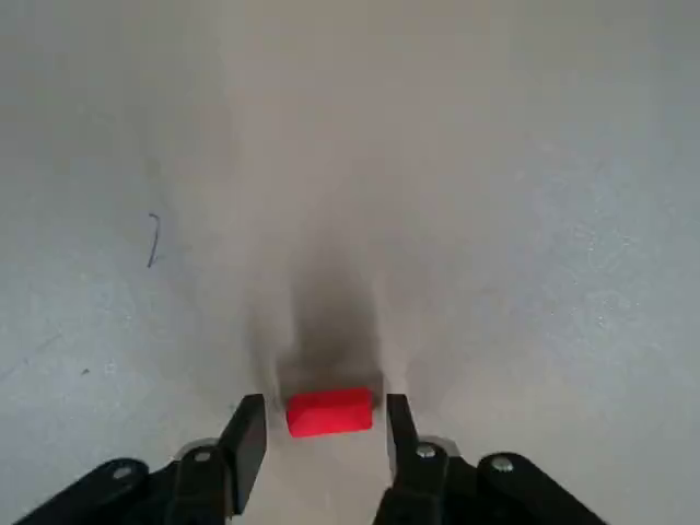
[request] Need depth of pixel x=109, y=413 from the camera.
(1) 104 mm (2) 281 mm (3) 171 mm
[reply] (3)
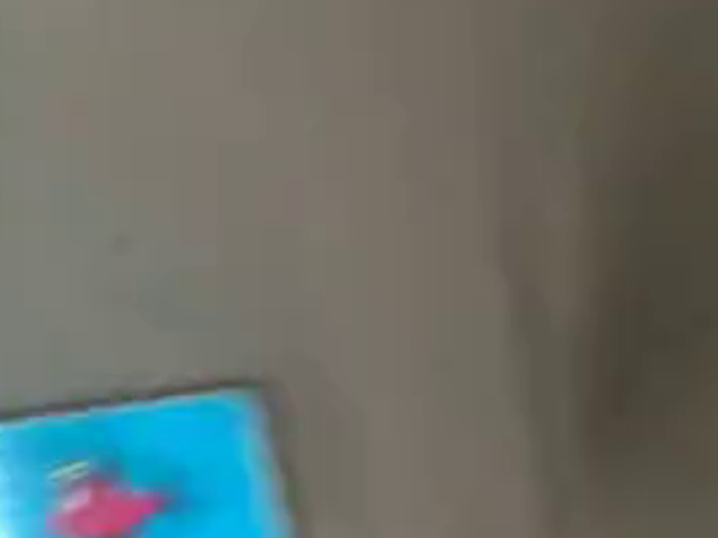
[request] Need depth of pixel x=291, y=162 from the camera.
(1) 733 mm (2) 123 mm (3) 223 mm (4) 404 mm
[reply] (3)
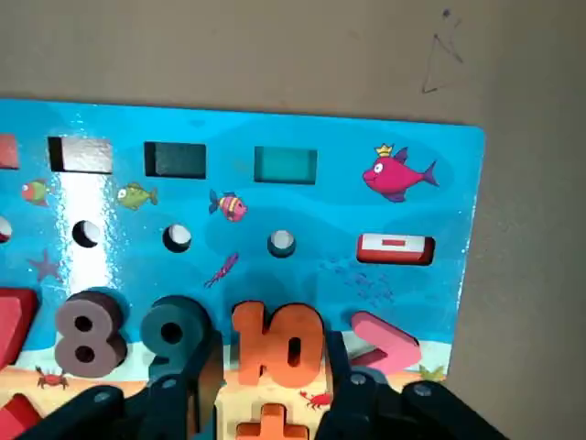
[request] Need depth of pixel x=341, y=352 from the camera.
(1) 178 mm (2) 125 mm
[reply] (2)
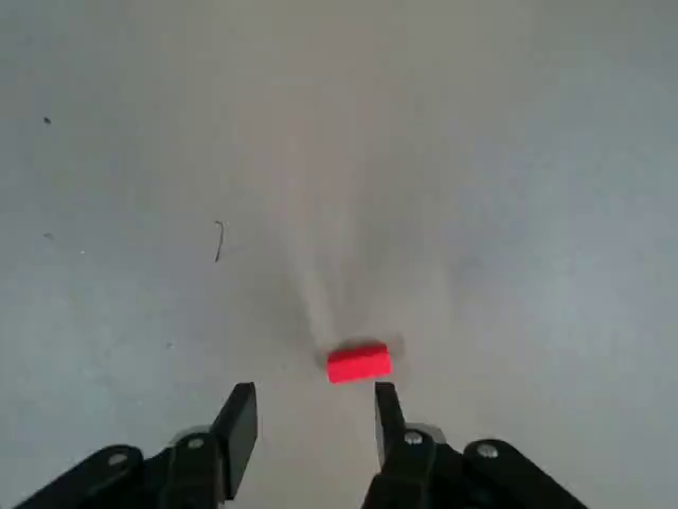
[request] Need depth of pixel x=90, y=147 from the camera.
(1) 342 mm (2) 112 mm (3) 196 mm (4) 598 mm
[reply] (3)
